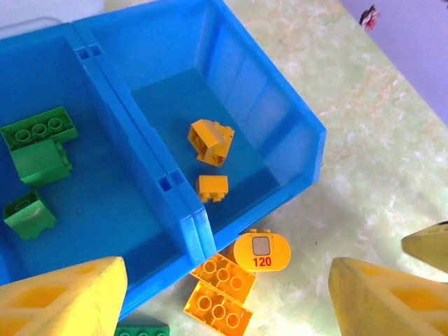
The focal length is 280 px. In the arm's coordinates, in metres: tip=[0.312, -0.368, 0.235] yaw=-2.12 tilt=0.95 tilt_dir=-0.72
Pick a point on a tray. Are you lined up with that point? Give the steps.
Tray: pixel (190, 234)
Where the gripper would land, going straight down: (183, 275)
Offset right in the picture ~ 0.000 m
Offset up in the picture ~ 0.028 m
Picture right, in the arm's axes = (cos(yaw), sin(yaw)) = (cos(-2.12), sin(-2.12)) = (-0.522, -0.853)
Picture up, in the arm's axes = (-sin(yaw), cos(yaw)) = (0.853, -0.522)
Move = offset right * picture right + offset up * picture up = 0.000 * (-0.522, -0.853) + 0.028 * (0.853, -0.522) = (0.024, -0.015) m
Target = tip + move = (0.312, -0.368) + (0.024, -0.015) = (0.336, -0.383) m
Length of the move = sqrt(0.024**2 + (-0.015)**2) = 0.028 m
Lined up (within 0.02 m)? 0.028 >= 0.02, so no
